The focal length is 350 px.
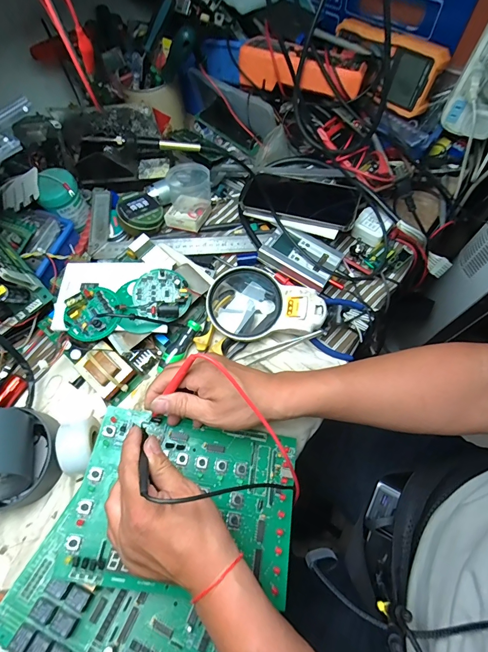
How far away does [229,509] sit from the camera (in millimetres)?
363

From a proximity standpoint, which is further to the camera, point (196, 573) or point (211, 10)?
point (211, 10)

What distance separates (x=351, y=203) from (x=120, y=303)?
14.46 inches

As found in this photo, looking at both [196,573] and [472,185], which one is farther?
[472,185]

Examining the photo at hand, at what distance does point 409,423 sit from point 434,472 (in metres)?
0.110

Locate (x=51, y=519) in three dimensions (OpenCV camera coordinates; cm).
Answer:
(-21.6, 21.6, 39.2)

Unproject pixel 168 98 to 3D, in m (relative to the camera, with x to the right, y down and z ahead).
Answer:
(-0.119, -0.358, 0.550)

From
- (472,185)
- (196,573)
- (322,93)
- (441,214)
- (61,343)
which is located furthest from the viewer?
(472,185)

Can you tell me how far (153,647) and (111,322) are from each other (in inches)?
12.92

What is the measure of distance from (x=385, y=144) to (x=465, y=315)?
1.545ft

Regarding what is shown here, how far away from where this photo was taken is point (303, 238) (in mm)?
494

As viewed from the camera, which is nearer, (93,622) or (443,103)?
(93,622)

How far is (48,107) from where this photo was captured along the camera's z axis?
1.736 ft

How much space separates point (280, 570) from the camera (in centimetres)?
34.6

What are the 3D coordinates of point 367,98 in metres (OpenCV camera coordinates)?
(0.193, -0.356, 0.547)

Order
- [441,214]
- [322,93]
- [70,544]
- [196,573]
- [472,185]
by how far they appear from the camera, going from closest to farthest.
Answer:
[196,573], [70,544], [322,93], [441,214], [472,185]

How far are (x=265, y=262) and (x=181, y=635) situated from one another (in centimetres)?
42.6

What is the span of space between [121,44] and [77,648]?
746 millimetres

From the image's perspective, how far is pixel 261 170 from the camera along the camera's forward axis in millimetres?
536

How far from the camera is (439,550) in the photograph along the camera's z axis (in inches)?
13.45

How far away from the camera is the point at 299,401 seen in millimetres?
349

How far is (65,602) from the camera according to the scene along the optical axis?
1.072ft

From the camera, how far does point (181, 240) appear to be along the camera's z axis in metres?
0.521
